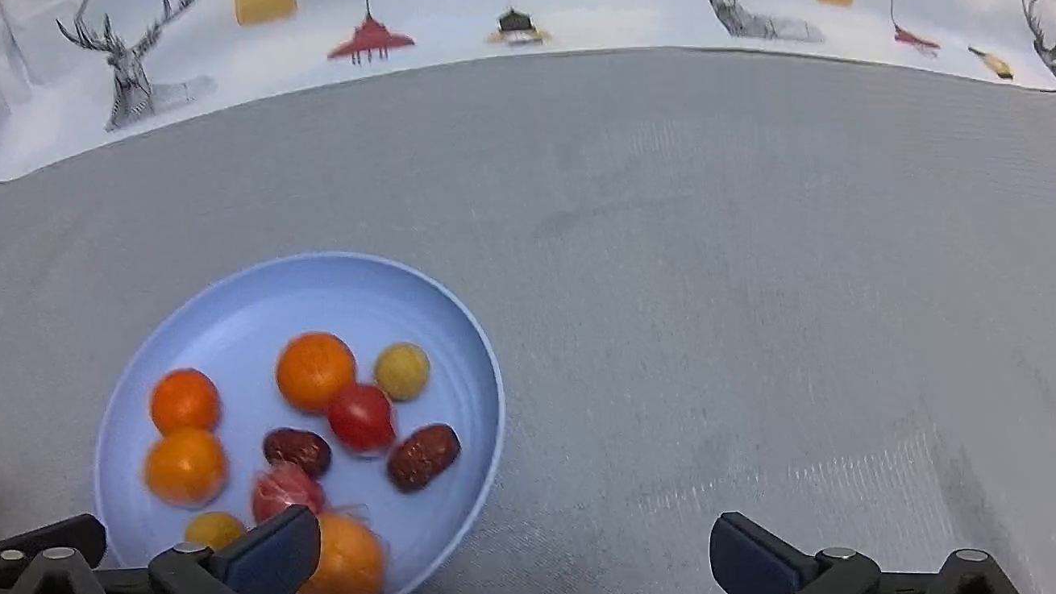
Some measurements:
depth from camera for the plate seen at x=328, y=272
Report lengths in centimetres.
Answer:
Close to 30.4 cm.
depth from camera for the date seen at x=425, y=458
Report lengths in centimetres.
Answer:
Close to 24.5 cm.
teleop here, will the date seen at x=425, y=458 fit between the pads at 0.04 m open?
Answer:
yes
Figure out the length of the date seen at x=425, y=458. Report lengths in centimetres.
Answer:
Somewhere around 3.4 cm.
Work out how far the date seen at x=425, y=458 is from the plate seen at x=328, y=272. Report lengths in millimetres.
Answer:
About 122 mm.
